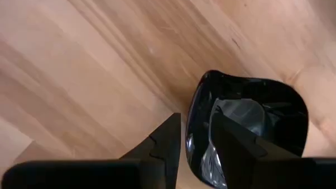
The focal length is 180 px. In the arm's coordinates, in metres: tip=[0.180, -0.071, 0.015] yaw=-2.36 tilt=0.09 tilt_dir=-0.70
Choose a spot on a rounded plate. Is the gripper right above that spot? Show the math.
Rounded plate: pixel (251, 116)
Spot straight below the gripper: (198, 113)
Error right in the image ≈ 0.040 m
Error up in the image ≈ -0.008 m
Image right, in the arm's axes = (cos(yaw), sin(yaw)) = (cos(-2.36), sin(-2.36)) = (-0.710, -0.704)
Image up, in the arm's axes = (-sin(yaw), cos(yaw)) = (0.704, -0.710)
Move = error right · image right + error up · image up = 0.040 · (-0.710, -0.704) + (-0.008) · (0.704, -0.710) = (-0.034, -0.022) m
Goal = tip + move = (0.180, -0.071) + (-0.034, -0.022) = (0.146, -0.093) m
Distance to move = √((-0.034)² + (-0.022)²) = 0.040 m
Lined up (within 0.02 m)? 0.040 ≥ 0.02, so no
